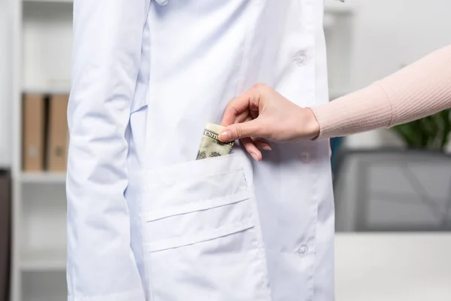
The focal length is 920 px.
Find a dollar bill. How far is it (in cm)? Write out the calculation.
Location: (213, 143)
Edges: (211, 156), (213, 123)
Apparent size = sqrt((213 - 211)^2 + (156 - 123)^2) = 33 px
Actual size: about 4.2 cm
Distance from the camera = focal length * actual size / apparent size = 920 * 4.2 / 33 = 117.1 cm
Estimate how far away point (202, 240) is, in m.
1.137
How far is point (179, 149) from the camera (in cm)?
116.1
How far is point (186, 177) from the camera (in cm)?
114.8
